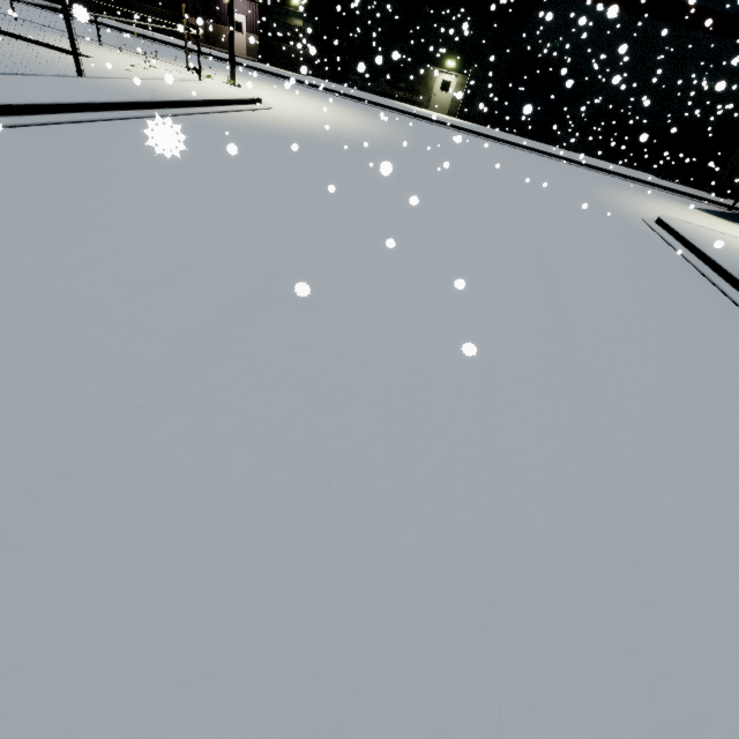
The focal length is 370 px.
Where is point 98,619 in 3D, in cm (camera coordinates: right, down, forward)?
(-133, 123, 182)

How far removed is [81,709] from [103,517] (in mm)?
886

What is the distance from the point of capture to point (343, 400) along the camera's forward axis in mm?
3293

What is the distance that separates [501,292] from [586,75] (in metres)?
29.8

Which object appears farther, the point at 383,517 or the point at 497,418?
the point at 497,418

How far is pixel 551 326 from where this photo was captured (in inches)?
209

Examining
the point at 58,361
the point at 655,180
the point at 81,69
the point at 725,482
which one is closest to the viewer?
the point at 58,361

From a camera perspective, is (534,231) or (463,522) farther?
(534,231)

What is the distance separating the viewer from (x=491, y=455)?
126 inches

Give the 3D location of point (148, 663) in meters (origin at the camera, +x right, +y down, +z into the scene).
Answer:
(-1.04, 1.38, 1.73)

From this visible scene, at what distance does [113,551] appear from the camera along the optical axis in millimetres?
2045

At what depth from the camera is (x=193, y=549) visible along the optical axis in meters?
2.13

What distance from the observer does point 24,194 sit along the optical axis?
4.94m

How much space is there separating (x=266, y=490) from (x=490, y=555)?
1572mm

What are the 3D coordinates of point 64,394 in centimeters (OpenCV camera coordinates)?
(-226, 18, 274)

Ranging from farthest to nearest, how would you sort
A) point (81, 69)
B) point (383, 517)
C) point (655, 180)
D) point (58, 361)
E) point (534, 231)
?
point (655, 180)
point (81, 69)
point (534, 231)
point (58, 361)
point (383, 517)

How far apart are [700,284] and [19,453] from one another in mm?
12013

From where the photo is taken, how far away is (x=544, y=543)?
2.64 m

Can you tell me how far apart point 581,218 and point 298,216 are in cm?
935

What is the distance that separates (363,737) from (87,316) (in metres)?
3.79

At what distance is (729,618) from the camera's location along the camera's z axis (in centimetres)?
251

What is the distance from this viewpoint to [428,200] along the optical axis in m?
9.15

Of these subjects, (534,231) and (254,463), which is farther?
(534,231)
